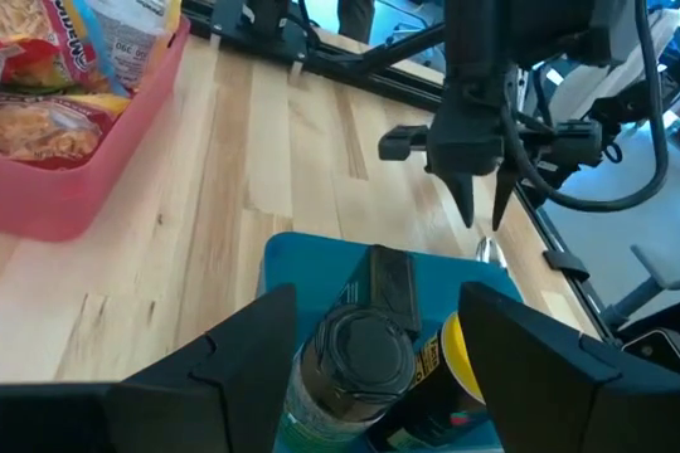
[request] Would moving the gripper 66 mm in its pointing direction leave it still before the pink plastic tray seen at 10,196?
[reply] Yes
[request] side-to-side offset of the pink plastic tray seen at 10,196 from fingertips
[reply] 196 mm to the left
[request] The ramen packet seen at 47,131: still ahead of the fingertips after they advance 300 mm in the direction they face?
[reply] No
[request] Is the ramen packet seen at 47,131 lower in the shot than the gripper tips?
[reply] No
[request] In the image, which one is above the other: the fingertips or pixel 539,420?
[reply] The fingertips
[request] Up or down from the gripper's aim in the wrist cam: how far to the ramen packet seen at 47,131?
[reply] 29 mm up
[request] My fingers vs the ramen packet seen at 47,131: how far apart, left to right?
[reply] 191 mm to the left
